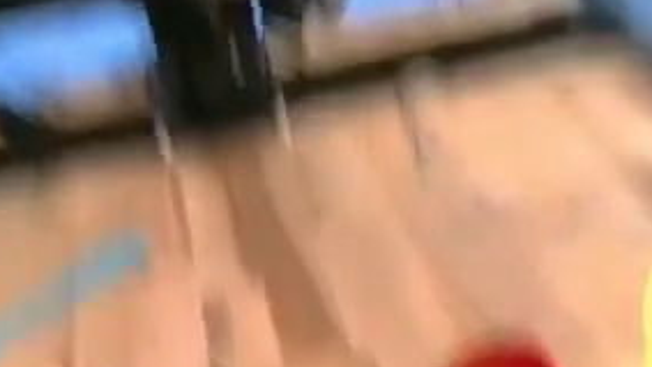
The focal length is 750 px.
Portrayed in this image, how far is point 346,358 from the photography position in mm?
420

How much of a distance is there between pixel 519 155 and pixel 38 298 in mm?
373

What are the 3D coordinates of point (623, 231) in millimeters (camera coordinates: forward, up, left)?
(510, -33, -189)

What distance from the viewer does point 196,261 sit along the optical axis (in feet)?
1.729

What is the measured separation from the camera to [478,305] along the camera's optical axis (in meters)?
0.467

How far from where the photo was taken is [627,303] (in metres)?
0.457

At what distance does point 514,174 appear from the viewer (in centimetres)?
57.5

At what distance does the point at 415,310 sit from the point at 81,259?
0.824ft

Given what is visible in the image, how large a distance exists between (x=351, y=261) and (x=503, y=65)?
0.291m

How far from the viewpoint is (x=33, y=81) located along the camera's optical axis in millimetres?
749

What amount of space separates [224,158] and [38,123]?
18.6 cm

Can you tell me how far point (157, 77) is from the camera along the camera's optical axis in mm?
718

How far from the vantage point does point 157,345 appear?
0.462 m

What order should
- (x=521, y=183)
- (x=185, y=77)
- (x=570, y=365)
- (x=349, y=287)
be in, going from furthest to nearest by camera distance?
1. (x=185, y=77)
2. (x=521, y=183)
3. (x=349, y=287)
4. (x=570, y=365)

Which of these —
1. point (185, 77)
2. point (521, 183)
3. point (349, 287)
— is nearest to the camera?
point (349, 287)

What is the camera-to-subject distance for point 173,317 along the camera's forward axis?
481 millimetres

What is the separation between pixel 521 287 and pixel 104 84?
1.540ft

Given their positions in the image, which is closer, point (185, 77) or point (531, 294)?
point (531, 294)

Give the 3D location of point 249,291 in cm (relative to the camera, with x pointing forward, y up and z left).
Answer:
(49.6, -7.3, 5.2)

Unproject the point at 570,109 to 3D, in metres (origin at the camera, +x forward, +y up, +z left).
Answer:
(0.641, 0.056, -0.192)

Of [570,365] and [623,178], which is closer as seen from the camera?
[570,365]

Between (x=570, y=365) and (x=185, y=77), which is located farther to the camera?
(x=185, y=77)

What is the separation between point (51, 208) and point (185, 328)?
20.6 cm
